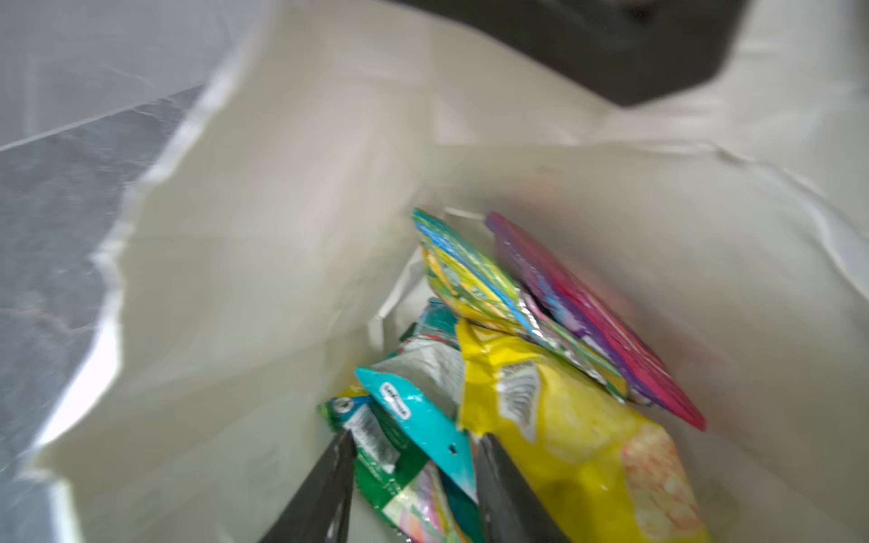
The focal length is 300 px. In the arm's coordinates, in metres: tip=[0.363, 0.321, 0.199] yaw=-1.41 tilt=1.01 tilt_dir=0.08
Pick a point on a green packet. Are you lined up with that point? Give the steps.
Green packet: at (399, 483)
Going straight down, the gripper lands at: (400, 454)
Offset right in the picture ≈ 0.000 m
Offset up in the picture ≈ -0.012 m
Picture right, in the arm's axes = (cos(yaw), sin(yaw)) = (cos(-1.41), sin(-1.41)) = (0.160, -0.987)
Picture up, in the arm's axes = (-sin(yaw), cos(yaw)) = (0.987, 0.160)
Move = offset right * picture right + offset up * picture up = 0.000 * (0.160, -0.987) + (-0.012) * (0.987, 0.160) = (-0.012, -0.002) m
Goal = tip + move = (0.363, 0.321) + (-0.012, -0.002) = (0.351, 0.319) m
Distance to move = sqrt((-0.012)^2 + (-0.002)^2) = 0.012 m
Lined up (within 0.02 m)? 0.012 < 0.02, so yes
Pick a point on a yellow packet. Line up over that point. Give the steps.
Yellow packet: at (595, 459)
Going straight down, the gripper lands at: (400, 454)
Offset right in the picture ≈ 0.068 m
Offset up in the picture ≈ -0.003 m
Picture right, in the arm's axes = (cos(yaw), sin(yaw)) = (cos(-1.41), sin(-1.41)) = (0.160, -0.987)
Picture up, in the arm's axes = (-sin(yaw), cos(yaw)) = (0.987, 0.160)
Move = offset right * picture right + offset up * picture up = 0.068 * (0.160, -0.987) + (-0.003) * (0.987, 0.160) = (0.008, -0.068) m
Goal = tip + move = (0.363, 0.321) + (0.008, -0.068) = (0.371, 0.253) m
Distance to move = sqrt(0.008^2 + (-0.068)^2) = 0.068 m
Lined up to begin with (within 0.02 m)? 0.068 >= 0.02, so no
